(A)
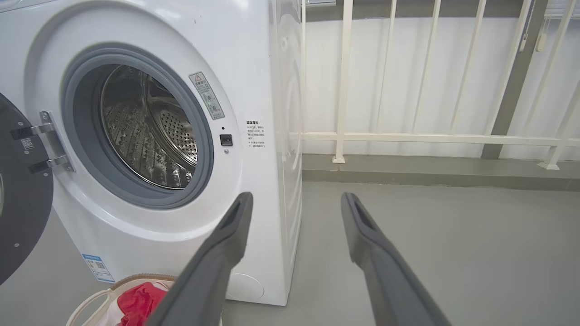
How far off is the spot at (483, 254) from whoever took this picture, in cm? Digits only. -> 68.8
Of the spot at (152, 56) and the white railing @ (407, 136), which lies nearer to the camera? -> spot at (152, 56)
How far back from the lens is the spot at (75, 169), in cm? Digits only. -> 48.6
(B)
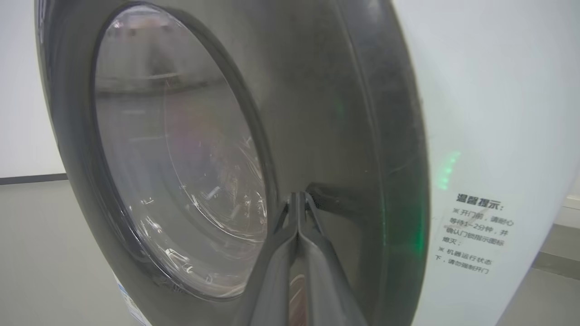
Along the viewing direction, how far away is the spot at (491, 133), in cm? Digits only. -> 8.8
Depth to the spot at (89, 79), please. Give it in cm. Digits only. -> 22.1
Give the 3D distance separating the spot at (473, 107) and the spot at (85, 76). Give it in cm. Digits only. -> 31.6
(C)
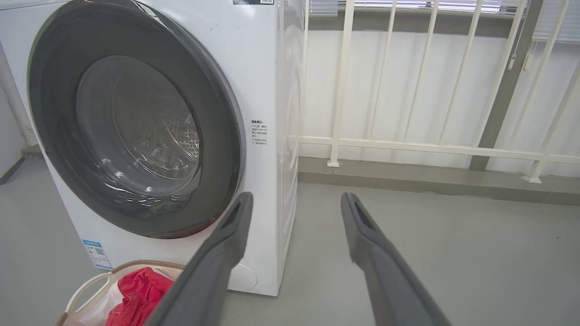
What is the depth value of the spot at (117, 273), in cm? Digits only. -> 51.5
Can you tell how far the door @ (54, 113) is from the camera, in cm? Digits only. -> 44.4
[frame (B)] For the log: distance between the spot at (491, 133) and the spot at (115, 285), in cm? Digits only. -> 87.2
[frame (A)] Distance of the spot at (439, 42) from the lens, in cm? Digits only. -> 102.2
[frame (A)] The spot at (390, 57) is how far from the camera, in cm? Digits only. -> 107.0
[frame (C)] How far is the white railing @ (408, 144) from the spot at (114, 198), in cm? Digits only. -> 126.4
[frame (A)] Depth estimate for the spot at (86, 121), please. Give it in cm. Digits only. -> 45.9
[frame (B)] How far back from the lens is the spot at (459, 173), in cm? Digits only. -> 9.7
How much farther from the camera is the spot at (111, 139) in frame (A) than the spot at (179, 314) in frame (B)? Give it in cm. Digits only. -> 27.2
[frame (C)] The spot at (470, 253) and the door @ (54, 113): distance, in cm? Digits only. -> 123.7
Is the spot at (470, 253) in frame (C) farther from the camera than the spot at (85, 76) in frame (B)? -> yes
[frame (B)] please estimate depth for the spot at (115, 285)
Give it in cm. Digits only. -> 62.6
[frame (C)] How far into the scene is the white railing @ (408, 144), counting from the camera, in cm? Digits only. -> 119.1
